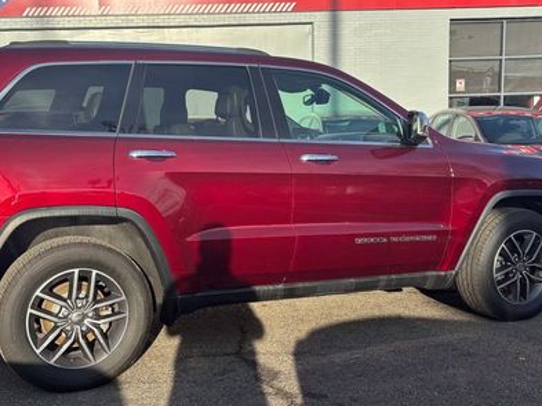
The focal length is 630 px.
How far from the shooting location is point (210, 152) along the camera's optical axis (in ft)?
11.8

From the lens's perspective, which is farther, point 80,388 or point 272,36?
point 272,36

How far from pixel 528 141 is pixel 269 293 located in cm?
627

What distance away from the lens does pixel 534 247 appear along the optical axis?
468 centimetres

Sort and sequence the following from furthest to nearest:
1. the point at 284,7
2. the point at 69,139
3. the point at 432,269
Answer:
the point at 284,7 > the point at 432,269 > the point at 69,139

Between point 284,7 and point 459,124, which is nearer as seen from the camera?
point 459,124

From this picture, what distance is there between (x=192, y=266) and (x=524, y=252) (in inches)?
97.6

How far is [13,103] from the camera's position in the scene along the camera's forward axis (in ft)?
10.8

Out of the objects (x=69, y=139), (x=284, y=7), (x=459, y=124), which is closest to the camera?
(x=69, y=139)

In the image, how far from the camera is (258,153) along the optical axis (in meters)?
3.73

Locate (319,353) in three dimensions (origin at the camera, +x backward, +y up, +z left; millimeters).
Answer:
(-4028, -958, -303)

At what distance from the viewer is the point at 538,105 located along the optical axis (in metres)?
11.9

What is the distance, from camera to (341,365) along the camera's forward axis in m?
3.84

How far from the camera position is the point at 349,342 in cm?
423

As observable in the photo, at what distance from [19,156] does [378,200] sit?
2186 mm

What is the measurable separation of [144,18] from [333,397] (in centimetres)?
1228

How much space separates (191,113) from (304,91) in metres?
0.84

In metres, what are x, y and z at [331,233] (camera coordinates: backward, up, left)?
(-3.93, -0.19, -0.37)

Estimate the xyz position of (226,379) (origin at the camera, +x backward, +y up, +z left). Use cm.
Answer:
(-360, -102, 26)

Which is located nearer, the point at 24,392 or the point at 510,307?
the point at 24,392

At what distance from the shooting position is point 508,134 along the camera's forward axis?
9008mm

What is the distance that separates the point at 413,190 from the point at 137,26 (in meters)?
11.3

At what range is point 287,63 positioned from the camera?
4.05m
